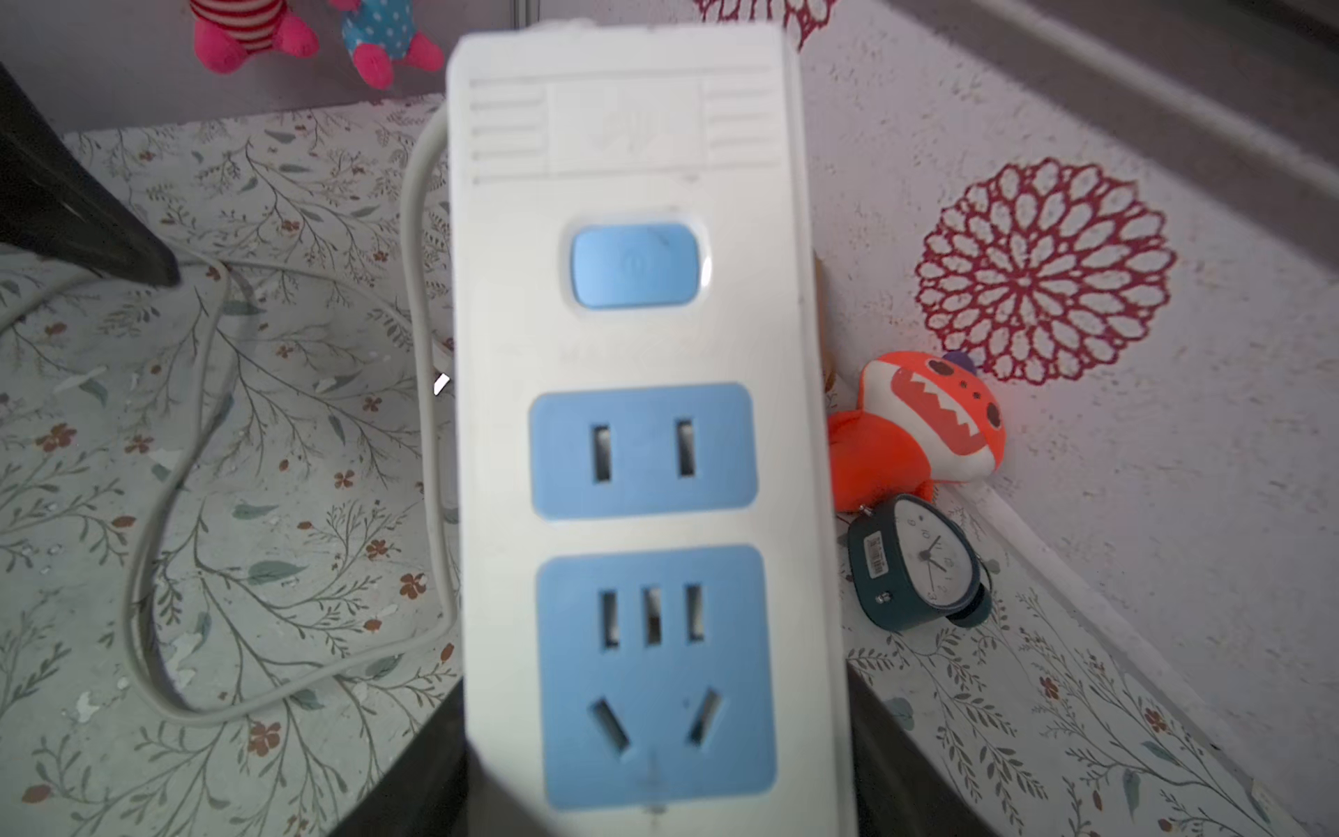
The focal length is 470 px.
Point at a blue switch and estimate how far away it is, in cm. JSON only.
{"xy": [634, 263], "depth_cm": 7.5}
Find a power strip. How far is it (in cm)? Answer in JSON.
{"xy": [657, 678], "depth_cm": 6.9}
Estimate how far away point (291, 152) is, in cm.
52.2
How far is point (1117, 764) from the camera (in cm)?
35.5
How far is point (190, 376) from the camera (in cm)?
36.0
